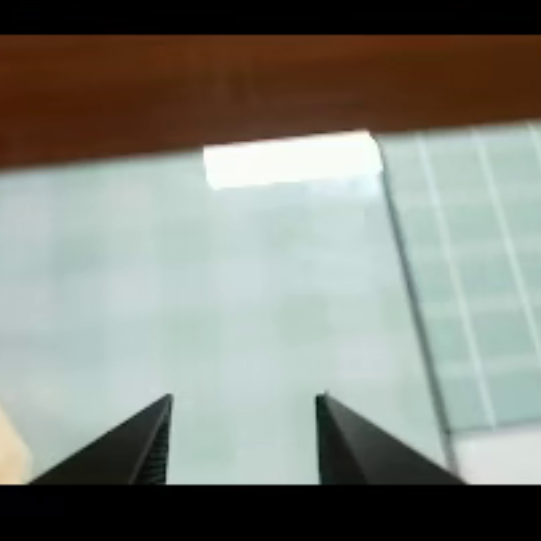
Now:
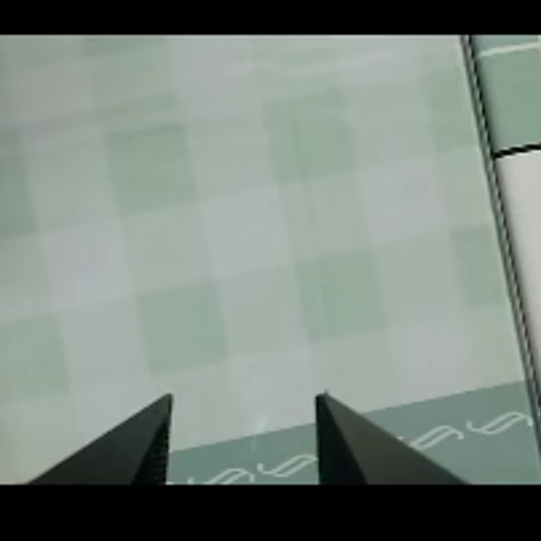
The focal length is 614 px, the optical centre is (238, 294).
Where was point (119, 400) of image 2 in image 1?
out of view
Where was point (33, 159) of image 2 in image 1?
hidden
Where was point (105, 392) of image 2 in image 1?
out of view
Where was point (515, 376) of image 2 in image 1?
out of view
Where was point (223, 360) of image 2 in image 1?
out of view
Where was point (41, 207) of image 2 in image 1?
hidden
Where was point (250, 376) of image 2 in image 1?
out of view
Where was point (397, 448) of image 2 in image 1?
on the gripper
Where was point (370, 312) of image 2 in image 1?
out of view
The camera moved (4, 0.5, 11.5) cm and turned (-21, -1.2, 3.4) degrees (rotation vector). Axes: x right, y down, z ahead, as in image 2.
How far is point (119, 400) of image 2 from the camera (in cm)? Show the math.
In image 1: out of view, so can't triangulate
Depth by eye ~ 30.2 cm
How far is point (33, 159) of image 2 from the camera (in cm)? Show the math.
In image 1: hidden, so can't triangulate
Depth by eye ~ 30.5 cm
